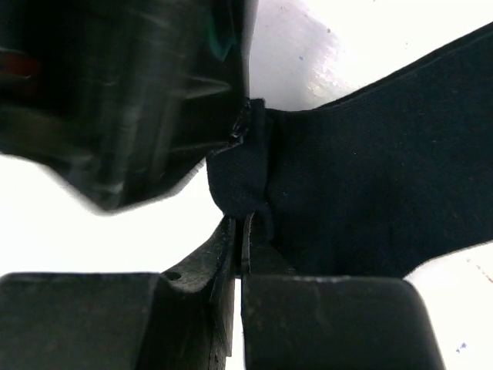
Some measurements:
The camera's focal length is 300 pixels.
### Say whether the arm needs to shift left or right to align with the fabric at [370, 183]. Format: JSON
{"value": "right"}

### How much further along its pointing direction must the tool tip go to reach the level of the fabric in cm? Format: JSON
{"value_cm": 1.2}

